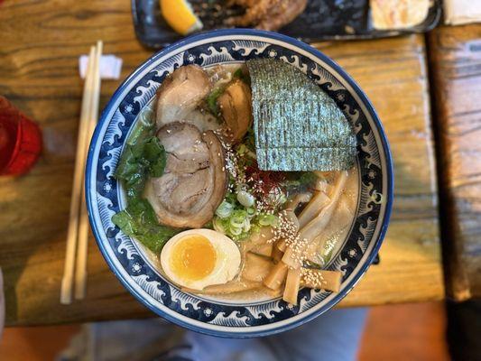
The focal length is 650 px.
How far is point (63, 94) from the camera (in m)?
0.530
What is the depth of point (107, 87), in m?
0.526
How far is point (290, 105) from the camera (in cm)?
44.9
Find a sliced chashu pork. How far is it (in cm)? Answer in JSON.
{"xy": [188, 177], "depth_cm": 47.5}
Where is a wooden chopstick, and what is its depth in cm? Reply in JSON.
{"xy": [80, 169], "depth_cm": 51.2}
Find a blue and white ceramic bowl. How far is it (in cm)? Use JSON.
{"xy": [134, 254], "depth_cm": 45.9}
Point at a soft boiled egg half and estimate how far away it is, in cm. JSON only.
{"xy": [200, 258], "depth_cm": 46.8}
